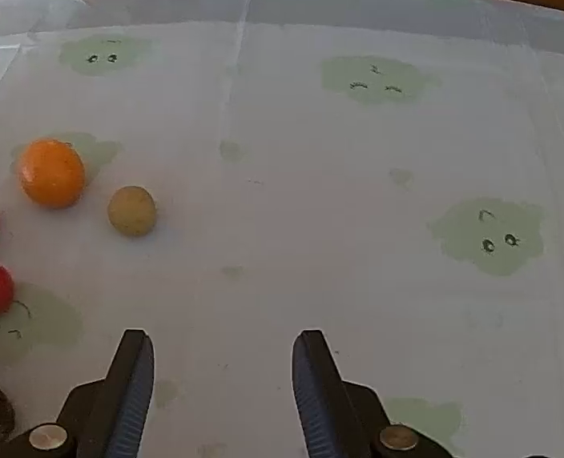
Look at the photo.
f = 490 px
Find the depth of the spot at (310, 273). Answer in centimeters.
Around 22.4 cm.
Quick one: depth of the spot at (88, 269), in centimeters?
22.3 cm.
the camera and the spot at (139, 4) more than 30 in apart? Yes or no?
no
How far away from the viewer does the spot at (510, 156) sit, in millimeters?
The depth is 261 mm.
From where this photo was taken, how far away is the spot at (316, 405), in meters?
It's 0.095 m away.
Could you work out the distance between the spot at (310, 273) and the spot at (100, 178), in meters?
Estimated: 0.123 m.
